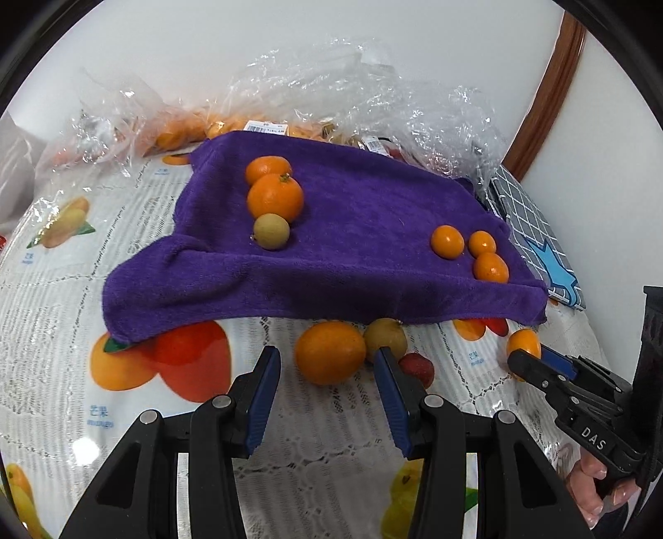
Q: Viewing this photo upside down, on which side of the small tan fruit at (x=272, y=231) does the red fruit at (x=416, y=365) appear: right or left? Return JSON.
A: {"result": "left"}
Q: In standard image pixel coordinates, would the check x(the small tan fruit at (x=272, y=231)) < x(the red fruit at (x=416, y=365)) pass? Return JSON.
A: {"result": "yes"}
